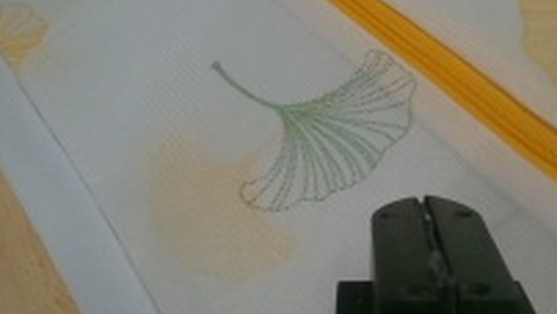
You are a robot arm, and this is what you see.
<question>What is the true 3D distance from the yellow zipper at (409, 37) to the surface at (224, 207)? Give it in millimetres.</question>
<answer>69 millimeters.</answer>
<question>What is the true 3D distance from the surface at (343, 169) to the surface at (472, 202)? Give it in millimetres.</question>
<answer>34 millimeters.</answer>
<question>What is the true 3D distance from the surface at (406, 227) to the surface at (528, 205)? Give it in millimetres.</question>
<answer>52 millimeters.</answer>
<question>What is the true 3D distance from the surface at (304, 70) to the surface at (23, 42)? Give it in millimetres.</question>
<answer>110 millimeters.</answer>
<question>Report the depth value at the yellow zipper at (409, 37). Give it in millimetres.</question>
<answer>167 millimeters.</answer>
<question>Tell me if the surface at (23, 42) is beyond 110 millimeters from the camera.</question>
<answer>Yes.</answer>
